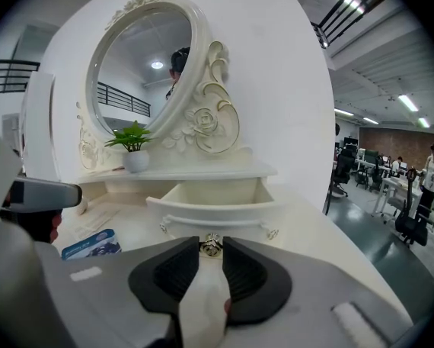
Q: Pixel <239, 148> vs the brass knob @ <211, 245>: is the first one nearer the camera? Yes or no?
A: no
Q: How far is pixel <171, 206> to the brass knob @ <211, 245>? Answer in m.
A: ~0.060 m
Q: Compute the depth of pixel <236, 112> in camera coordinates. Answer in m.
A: ~0.283 m
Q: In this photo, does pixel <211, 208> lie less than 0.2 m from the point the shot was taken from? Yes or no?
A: yes
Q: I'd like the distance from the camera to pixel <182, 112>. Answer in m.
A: ~0.271 m
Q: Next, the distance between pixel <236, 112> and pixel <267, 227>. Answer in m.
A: ~0.276 m
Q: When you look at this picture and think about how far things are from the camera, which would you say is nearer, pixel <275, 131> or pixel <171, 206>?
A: pixel <171, 206>
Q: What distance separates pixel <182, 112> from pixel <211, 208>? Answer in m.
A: ~0.265 m
